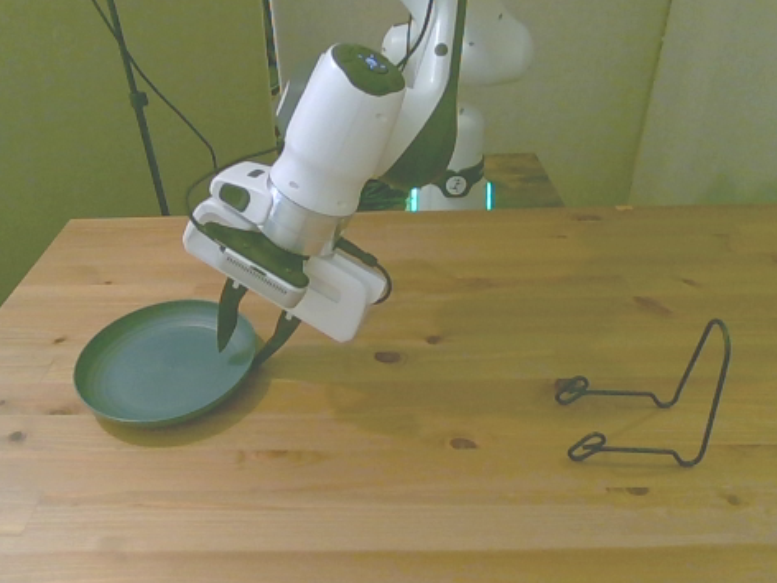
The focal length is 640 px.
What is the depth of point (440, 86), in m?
0.645
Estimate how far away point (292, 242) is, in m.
0.575
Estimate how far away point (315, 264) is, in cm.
60.3
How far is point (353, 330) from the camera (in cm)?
62.0
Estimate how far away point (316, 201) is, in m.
0.554
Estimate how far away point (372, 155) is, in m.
0.541
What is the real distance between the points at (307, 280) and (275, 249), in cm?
4.6
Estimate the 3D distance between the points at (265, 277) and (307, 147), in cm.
15.4
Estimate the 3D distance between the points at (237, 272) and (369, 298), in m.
0.135
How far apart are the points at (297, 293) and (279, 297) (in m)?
0.021
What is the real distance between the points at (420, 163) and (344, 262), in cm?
12.2
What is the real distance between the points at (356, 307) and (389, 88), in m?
0.207
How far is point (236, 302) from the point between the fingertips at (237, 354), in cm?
7.0
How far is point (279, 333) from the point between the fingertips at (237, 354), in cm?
7.2
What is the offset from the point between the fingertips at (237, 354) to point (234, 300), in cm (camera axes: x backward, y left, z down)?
4.1, -0.4, -6.2
